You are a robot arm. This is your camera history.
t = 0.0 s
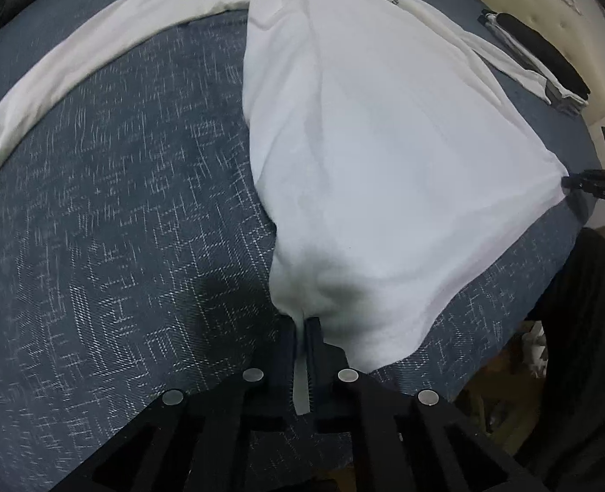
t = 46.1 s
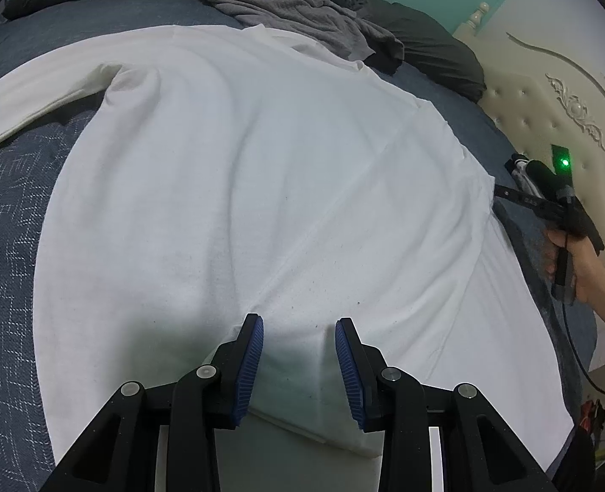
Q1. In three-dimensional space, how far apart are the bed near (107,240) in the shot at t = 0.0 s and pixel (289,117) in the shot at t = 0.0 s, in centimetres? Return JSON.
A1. {"estimate_cm": 13.2}

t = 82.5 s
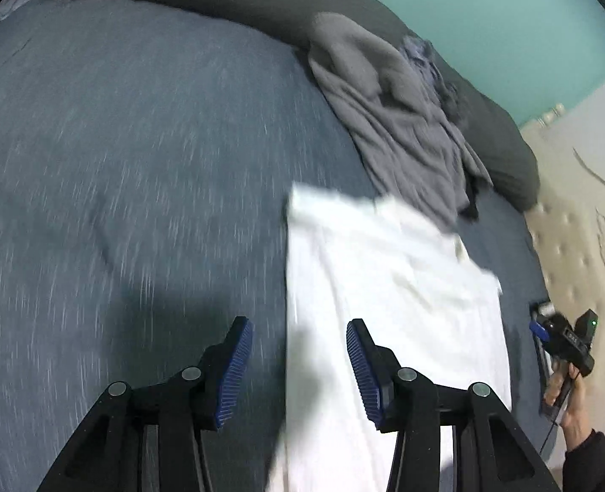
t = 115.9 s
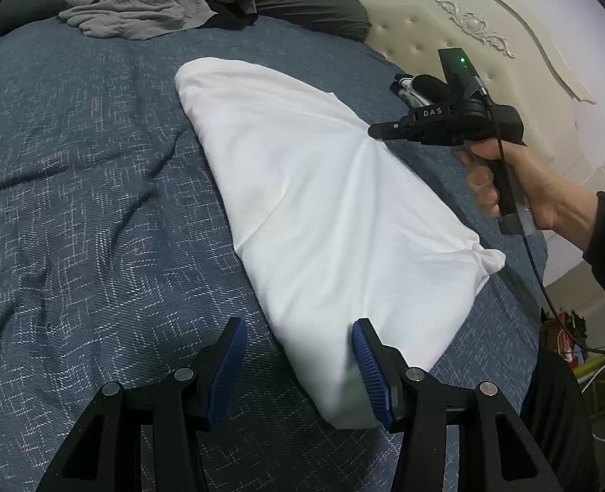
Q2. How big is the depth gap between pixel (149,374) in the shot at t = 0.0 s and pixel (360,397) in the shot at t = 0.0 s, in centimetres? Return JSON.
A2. {"estimate_cm": 3.3}

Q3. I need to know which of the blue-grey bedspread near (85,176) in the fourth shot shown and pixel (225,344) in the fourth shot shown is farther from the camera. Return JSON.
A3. {"estimate": "blue-grey bedspread near (85,176) in the fourth shot shown"}

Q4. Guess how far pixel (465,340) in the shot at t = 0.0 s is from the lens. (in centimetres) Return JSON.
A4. {"estimate_cm": 14.7}

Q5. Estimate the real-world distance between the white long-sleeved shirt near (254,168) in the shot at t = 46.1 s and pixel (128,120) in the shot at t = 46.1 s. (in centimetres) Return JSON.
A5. {"estimate_cm": 8.5}

